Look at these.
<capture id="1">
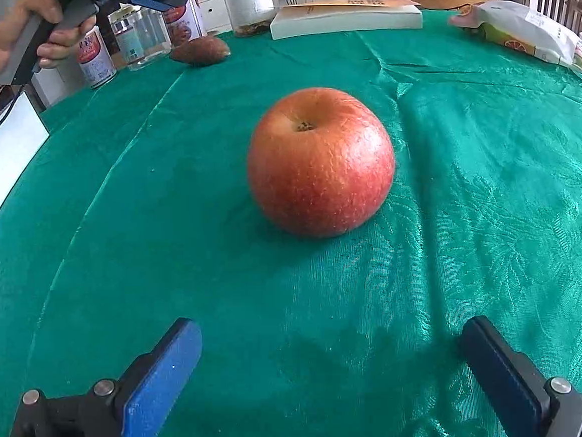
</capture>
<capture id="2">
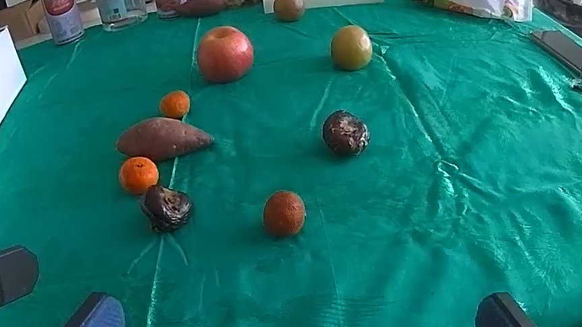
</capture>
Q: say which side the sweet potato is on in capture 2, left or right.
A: left
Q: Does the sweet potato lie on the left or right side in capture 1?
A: left
